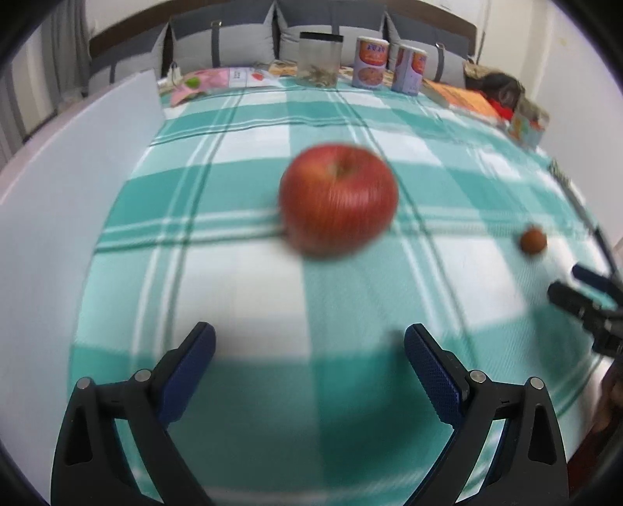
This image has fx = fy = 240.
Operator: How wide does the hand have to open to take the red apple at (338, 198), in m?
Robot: ~0.064 meters.
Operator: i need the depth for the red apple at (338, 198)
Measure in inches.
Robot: ~4.3 inches.
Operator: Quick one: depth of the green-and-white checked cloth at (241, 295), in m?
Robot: ~0.131 meters.
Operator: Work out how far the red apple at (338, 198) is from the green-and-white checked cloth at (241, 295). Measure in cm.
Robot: ~7.4 centimeters.
